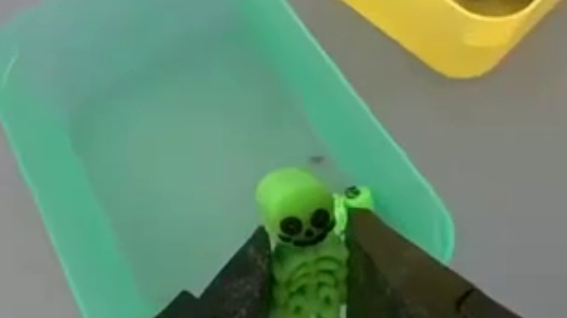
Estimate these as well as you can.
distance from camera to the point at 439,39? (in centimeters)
Around 26.9 centimeters
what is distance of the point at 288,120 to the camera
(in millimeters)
Around 294 millimeters
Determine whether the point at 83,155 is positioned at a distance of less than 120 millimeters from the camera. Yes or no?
No
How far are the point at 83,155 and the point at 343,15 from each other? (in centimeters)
Around 15.3 centimeters
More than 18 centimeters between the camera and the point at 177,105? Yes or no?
Yes
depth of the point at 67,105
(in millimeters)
Around 301 millimeters
